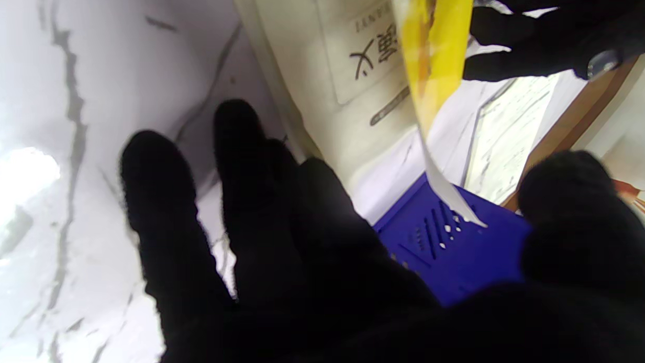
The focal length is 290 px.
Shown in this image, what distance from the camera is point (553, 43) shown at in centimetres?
18.1

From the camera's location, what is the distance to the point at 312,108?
0.144m

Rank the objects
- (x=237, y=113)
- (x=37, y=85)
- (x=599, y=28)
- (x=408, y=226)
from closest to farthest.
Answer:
(x=37, y=85) → (x=237, y=113) → (x=599, y=28) → (x=408, y=226)

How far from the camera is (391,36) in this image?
16.0 centimetres

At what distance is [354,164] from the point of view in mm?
190

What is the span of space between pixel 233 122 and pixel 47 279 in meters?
0.081

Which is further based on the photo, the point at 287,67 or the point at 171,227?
the point at 287,67

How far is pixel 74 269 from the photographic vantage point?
95 mm

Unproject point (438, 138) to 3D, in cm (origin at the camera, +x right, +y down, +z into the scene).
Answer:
(10.3, -3.8, 25.5)

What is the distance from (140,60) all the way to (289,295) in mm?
83

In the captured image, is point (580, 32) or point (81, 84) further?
point (580, 32)

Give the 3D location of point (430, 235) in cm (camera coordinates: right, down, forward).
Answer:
(8.9, 4.5, 23.8)

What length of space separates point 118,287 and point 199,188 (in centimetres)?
4.9

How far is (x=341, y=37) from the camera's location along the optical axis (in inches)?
5.41

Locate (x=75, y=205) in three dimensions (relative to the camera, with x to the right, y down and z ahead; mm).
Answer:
(-79, 8, 88)

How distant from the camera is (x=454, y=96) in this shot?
0.774 feet

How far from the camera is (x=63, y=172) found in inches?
3.24

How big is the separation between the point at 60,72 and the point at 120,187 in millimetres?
38

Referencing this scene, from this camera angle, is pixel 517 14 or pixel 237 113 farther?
pixel 517 14

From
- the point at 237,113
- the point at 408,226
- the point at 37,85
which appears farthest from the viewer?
the point at 408,226

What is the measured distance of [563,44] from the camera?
0.178 meters

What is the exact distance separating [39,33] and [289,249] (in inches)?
3.37
